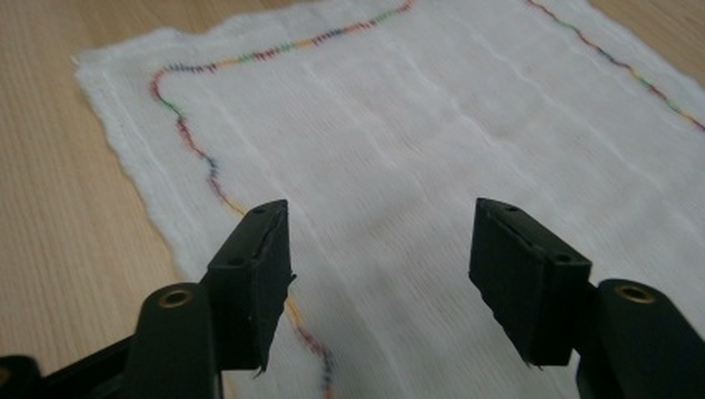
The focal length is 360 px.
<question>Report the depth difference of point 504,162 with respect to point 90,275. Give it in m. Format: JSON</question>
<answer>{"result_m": 0.039}</answer>
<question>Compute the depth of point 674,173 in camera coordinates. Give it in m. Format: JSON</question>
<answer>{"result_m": 0.179}</answer>
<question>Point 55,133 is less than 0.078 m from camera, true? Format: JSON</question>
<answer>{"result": false}</answer>
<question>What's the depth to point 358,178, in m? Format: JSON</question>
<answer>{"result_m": 0.162}</answer>
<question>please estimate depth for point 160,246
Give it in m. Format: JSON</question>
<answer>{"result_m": 0.141}</answer>
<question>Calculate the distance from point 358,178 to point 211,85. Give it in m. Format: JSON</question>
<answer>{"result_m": 0.089}</answer>
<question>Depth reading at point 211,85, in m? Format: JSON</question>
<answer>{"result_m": 0.180}</answer>
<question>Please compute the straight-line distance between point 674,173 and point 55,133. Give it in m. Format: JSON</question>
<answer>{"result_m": 0.294}</answer>
